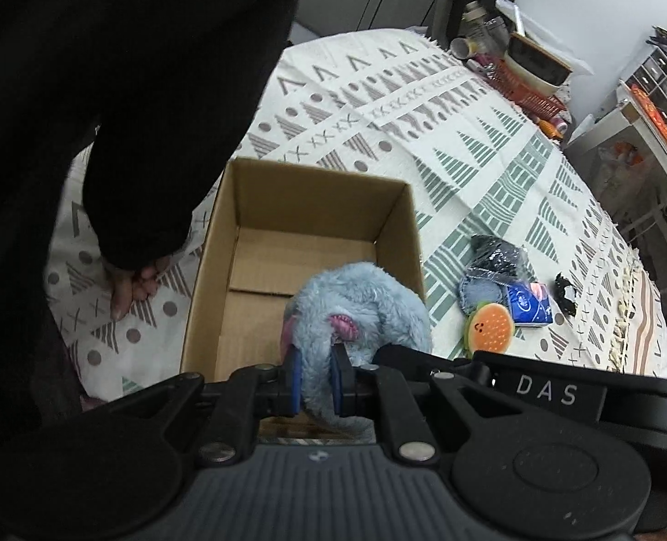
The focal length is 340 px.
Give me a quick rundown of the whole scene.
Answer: A black gripper marked DAS is holding a fluffy light blue plush at an open cardboard box, on a white cloth with green and grey patterns. A few small items sit to the right of the box, including a blue packet and an orange fruit-shaped thing. Someone in dark clothes is at the left, and there's a basket of clutter and a white shelf or rack at the upper right.
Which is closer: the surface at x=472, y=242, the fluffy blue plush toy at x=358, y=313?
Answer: fluffy blue plush toy at x=358, y=313
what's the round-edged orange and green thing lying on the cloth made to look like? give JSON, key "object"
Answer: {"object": "slice of fruit, like a melon or watermelon"}
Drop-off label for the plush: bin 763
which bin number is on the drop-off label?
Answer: bin 763
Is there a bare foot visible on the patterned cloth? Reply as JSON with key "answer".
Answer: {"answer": "yes"}
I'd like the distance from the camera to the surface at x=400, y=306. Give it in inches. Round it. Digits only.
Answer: 6
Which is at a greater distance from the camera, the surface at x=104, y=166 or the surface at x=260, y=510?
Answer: surface at x=104, y=166
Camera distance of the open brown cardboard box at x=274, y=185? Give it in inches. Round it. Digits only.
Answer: 11
